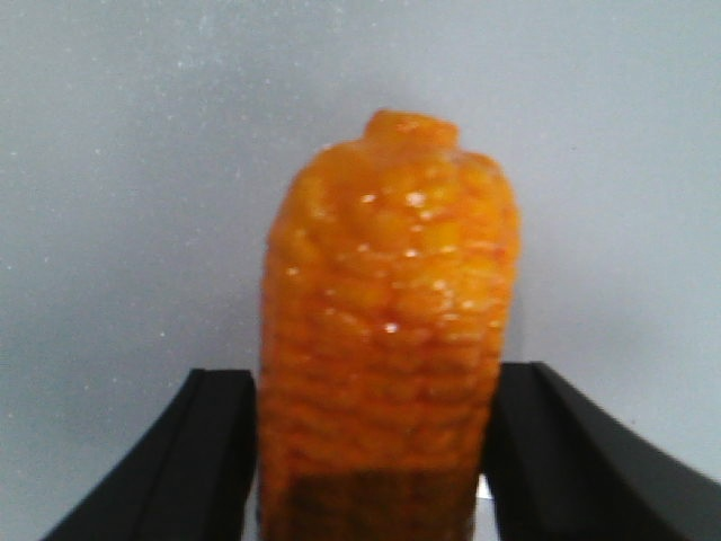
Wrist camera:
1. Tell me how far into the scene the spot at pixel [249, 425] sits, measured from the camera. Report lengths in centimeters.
10.0
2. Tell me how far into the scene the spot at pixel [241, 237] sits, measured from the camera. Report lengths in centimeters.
13.1
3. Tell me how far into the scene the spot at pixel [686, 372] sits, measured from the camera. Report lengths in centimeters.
13.4
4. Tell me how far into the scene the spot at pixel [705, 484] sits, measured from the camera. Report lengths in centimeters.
7.1
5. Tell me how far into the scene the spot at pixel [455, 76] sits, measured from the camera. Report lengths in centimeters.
13.0
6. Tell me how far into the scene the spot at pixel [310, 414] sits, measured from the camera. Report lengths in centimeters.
8.7
